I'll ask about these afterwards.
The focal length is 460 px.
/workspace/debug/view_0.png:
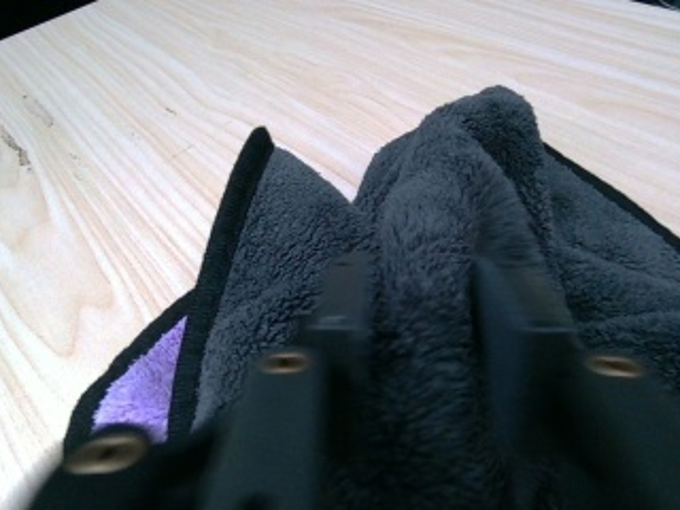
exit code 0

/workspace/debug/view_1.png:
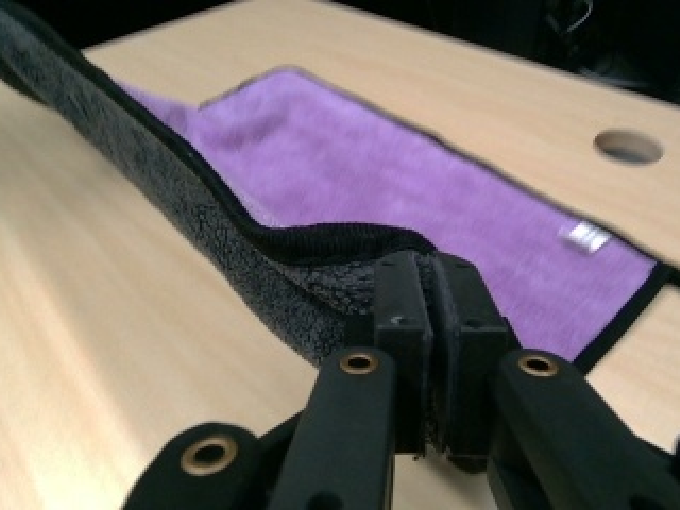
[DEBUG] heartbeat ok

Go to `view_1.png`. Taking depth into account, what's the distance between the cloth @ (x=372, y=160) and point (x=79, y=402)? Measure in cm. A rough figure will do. I get 24 centimetres.
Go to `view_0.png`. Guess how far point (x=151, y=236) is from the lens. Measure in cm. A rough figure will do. It's roughly 22 centimetres from the lens.
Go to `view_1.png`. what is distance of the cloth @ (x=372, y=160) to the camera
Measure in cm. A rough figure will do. Depth: 34 centimetres.
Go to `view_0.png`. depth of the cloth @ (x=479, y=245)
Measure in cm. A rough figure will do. The camera is 10 centimetres from the cloth @ (x=479, y=245).
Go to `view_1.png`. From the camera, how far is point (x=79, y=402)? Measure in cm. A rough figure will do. Close to 23 centimetres.
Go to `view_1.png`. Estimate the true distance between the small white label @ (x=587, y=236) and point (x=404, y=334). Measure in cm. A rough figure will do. Close to 24 centimetres.
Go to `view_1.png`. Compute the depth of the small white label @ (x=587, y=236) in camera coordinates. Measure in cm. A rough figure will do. I'd estimate 27 centimetres.
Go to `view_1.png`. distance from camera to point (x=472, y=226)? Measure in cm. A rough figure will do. Somewhere near 28 centimetres.
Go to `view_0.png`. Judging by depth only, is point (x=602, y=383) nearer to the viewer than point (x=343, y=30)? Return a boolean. true
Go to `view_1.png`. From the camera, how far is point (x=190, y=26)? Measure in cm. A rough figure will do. The depth is 58 centimetres.
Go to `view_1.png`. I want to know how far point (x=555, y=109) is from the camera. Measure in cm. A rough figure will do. The depth is 37 centimetres.
